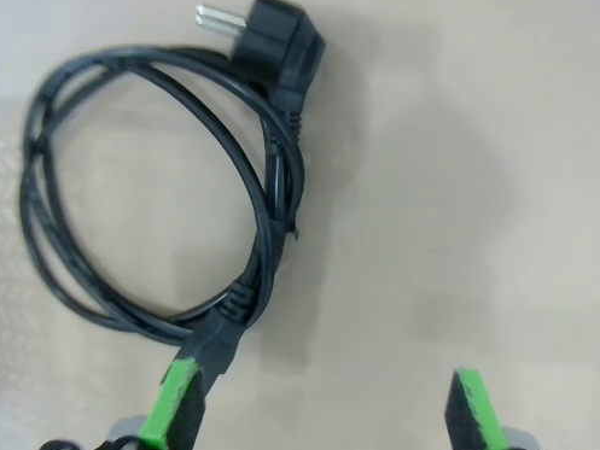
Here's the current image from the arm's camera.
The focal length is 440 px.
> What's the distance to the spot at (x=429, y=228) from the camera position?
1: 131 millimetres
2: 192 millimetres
2
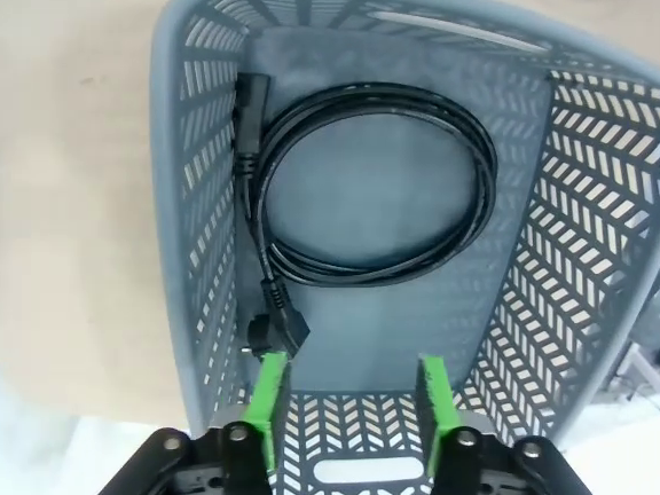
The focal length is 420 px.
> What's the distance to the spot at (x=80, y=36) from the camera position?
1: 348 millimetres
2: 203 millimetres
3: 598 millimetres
2
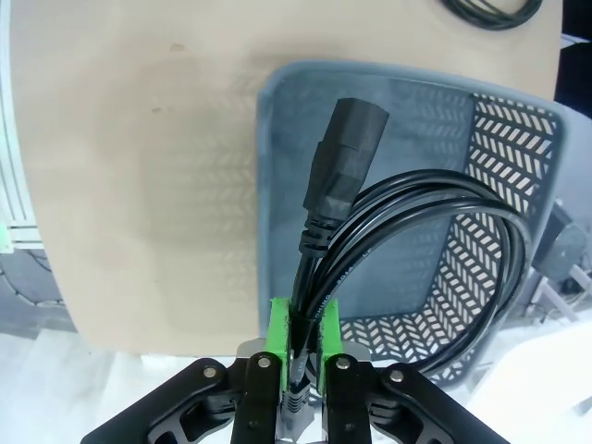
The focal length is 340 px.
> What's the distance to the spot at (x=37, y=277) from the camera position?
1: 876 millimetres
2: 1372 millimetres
2
